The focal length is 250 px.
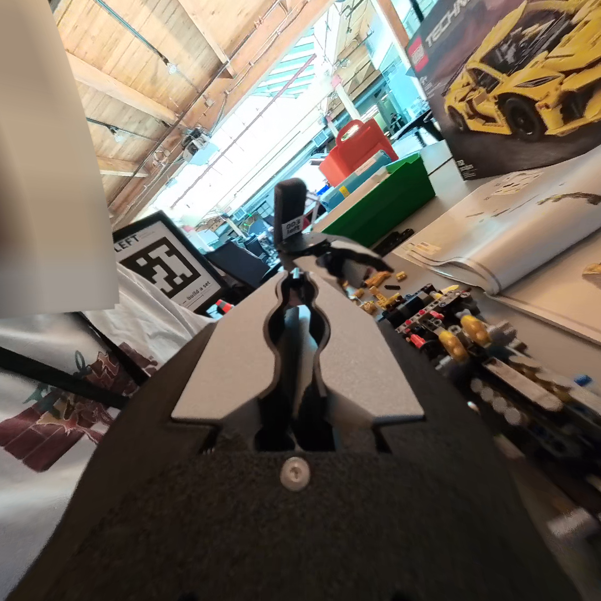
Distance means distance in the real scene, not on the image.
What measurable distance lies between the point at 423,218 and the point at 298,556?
22.24 inches

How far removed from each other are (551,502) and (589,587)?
0.086 feet

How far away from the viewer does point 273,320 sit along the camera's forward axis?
0.324 feet

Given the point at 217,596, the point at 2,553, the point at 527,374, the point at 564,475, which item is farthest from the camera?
the point at 2,553

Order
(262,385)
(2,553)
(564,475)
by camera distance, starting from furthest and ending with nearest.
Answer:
1. (2,553)
2. (564,475)
3. (262,385)

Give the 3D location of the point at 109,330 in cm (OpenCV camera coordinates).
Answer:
(-23.2, 3.7, 30.6)

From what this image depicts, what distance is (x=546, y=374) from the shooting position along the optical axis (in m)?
0.129

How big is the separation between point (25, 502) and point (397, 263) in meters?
0.495

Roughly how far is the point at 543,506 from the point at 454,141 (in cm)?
55.0

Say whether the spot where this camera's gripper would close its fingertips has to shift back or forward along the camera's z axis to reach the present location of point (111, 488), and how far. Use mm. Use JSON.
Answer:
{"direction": "back", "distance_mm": 101}

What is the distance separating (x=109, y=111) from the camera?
11.485 ft

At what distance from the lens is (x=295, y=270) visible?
0.477 feet

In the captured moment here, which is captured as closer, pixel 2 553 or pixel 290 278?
pixel 290 278

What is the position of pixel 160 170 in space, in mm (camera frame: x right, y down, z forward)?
(-2694, -2501, 4861)

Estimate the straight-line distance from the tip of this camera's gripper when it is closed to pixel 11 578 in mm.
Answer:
280

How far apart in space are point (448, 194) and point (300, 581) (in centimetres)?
63.6

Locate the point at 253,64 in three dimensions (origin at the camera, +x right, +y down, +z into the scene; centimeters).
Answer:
(-80.5, -400.3, 427.9)

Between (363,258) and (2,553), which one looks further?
(363,258)

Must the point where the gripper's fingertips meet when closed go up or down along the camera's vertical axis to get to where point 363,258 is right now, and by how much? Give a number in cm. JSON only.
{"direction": "up", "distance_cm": 3.9}

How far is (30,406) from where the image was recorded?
8.87 inches

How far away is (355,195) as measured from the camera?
2.399 ft

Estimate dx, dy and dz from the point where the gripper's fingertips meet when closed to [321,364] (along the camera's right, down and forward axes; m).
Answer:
(0.007, 0.035, -0.074)

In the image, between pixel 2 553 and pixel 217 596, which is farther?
pixel 2 553

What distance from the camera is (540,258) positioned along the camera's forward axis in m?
0.216

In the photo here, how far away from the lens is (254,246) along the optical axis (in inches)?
186.78

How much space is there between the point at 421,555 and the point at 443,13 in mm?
557

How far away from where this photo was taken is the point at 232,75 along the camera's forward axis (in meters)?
4.258
